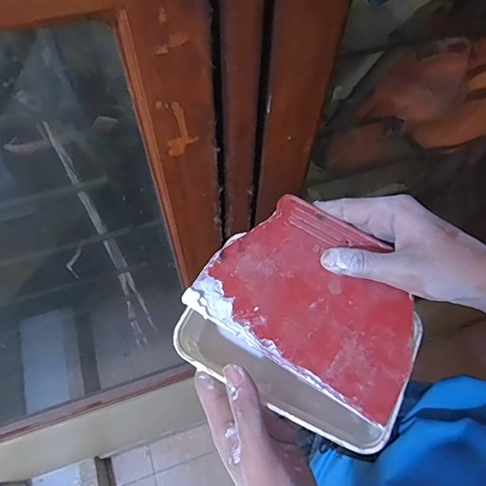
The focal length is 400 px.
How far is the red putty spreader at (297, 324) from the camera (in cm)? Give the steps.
Edges: (213, 257), (409, 377)
Actual size ≈ 18.3 cm
Apparent size = √((409 − 213)² + (377 − 257)²) = 230 px
Distance from the camera = focal length × actual size ÷ apparent size = 400 × 18.3 ÷ 230 = 31.8 cm
